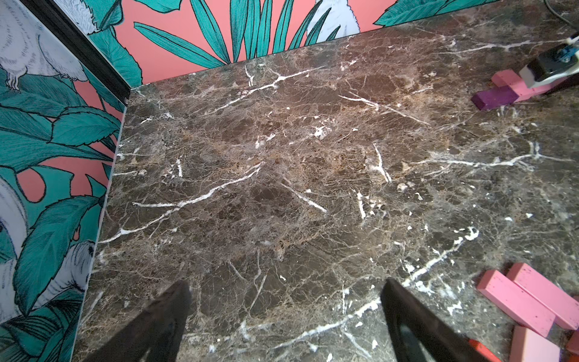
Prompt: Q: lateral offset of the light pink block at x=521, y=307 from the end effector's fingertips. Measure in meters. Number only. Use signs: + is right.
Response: 0.264

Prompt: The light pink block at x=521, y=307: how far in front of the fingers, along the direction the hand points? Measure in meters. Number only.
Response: 0.077

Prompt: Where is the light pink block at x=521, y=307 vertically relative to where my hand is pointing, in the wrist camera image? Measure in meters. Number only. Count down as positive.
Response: 0.137

